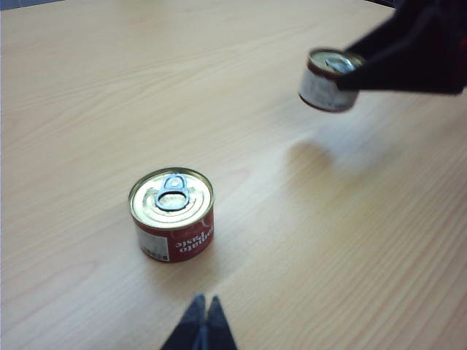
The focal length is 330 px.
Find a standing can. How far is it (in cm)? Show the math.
Pixel: (174, 214)
Opposite edges: (171, 168), (171, 262)
Span in the image = 262 - 168 = 94 px
Actual span ≈ 6.3 cm
Depth = focal length * actual span / span in the image = 330 * 6.3 / 94 = 22.1 cm
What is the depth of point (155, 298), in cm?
20.3
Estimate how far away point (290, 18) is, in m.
0.598
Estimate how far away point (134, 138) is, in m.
0.321
